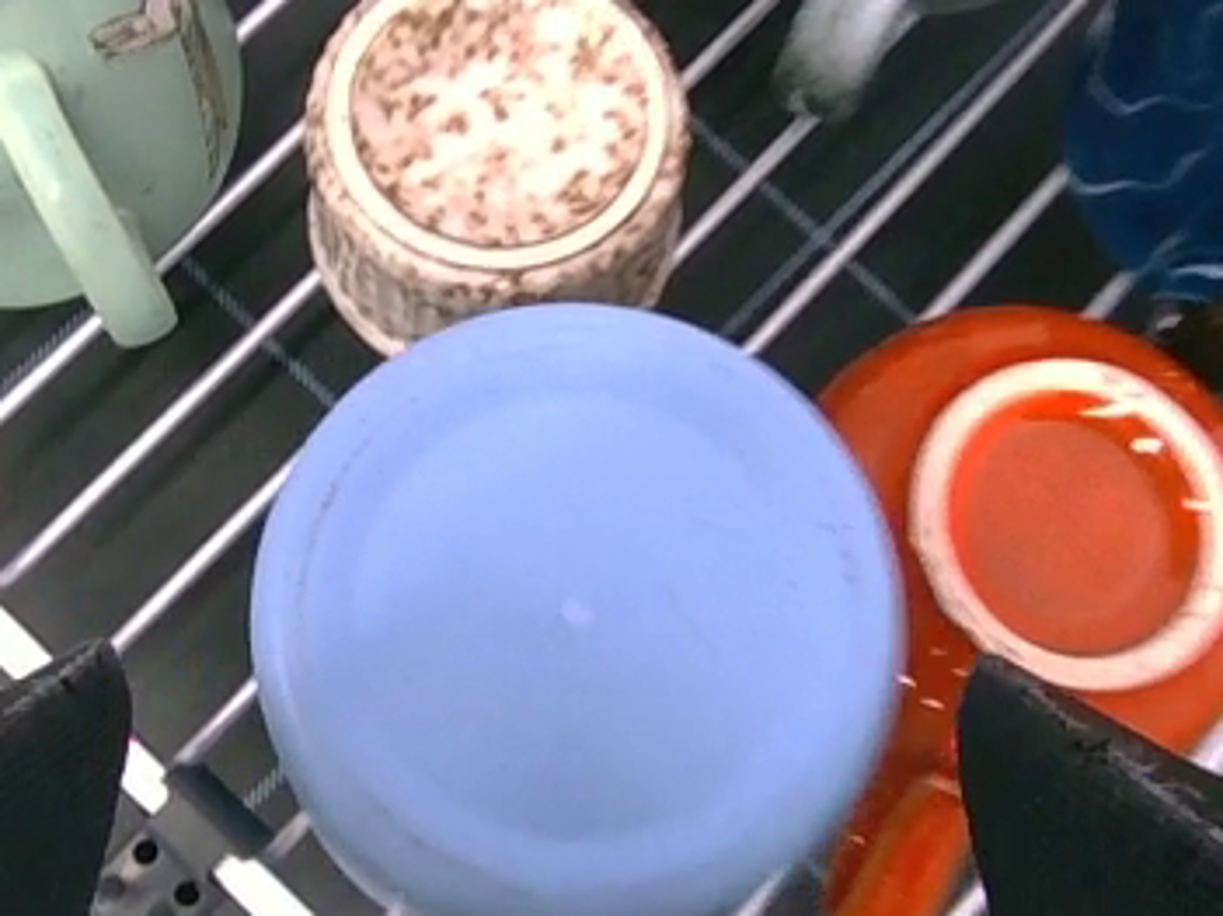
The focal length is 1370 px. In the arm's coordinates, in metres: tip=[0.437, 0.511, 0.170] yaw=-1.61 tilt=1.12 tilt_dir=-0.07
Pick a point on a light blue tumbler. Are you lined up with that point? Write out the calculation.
Light blue tumbler: pixel (576, 614)
Spot straight below the gripper: (537, 692)
Offset right in the picture ≈ 0.004 m
Offset up in the picture ≈ 0.008 m
Picture right, in the arm's axes = (cos(yaw), sin(yaw)) = (cos(-1.61), sin(-1.61)) = (-0.039, -0.999)
Picture up, in the arm's axes = (-sin(yaw), cos(yaw)) = (0.999, -0.039)
Move = offset right × picture right + offset up × picture up = 0.004 × (-0.039, -0.999) + 0.008 × (0.999, -0.039) = (0.008, -0.004) m
Target = tip + move = (0.437, 0.511) + (0.008, -0.004) = (0.445, 0.507) m
Distance to move = √(0.008² + (-0.004)²) = 0.009 m
Lined up (within 0.02 m)? 0.009 < 0.02, so yes
